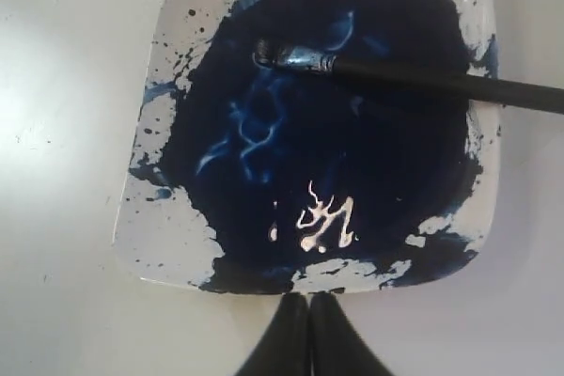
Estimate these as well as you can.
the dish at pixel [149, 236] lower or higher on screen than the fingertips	higher
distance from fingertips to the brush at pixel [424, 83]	0.19 m
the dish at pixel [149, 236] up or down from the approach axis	down
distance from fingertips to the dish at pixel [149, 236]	0.22 m
